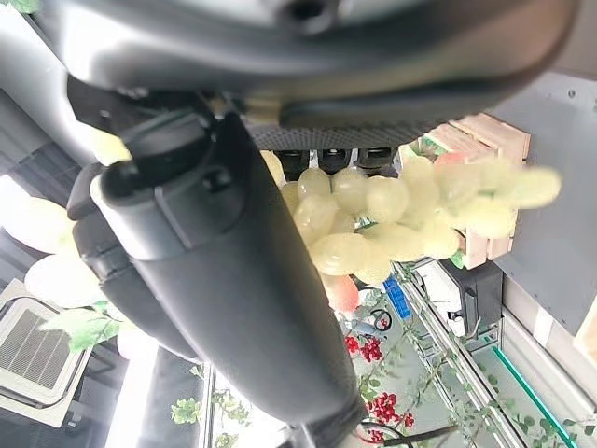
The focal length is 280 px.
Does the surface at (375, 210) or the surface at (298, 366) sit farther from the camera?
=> surface at (375, 210)
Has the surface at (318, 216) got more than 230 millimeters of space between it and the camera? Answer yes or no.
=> No
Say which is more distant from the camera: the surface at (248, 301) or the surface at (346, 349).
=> surface at (346, 349)
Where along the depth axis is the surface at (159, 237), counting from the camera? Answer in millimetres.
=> 56
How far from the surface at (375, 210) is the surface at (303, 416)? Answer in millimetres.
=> 76
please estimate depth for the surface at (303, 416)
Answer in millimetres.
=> 86
